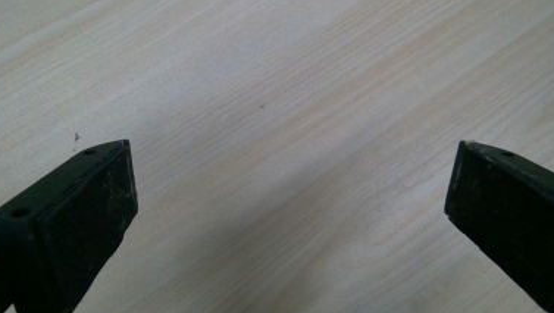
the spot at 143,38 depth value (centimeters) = 14.5
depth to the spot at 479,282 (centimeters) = 14.3
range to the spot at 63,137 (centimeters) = 13.5
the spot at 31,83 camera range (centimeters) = 13.8
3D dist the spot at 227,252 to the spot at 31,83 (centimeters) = 11.4
